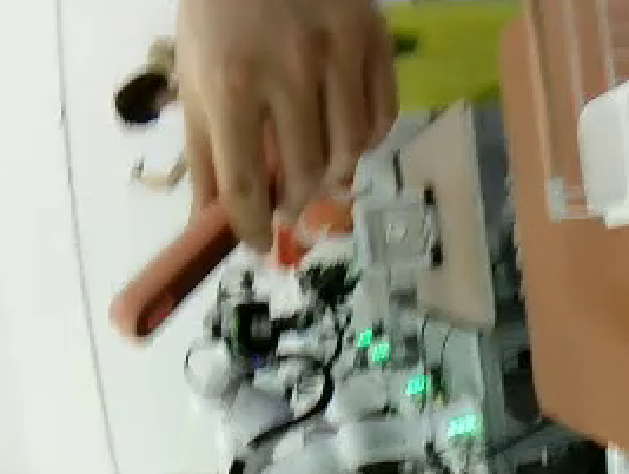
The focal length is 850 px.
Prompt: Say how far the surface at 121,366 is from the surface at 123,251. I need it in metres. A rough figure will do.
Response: About 0.73 metres.

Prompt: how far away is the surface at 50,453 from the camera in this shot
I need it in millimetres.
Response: 5182 millimetres or so.

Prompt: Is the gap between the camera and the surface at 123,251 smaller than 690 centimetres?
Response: Yep

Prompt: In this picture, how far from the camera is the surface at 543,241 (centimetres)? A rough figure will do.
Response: 124 centimetres or so.

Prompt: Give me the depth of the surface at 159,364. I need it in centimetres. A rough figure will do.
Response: I'd estimate 532 centimetres.

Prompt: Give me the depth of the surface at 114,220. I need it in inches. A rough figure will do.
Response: The depth is 214 inches.

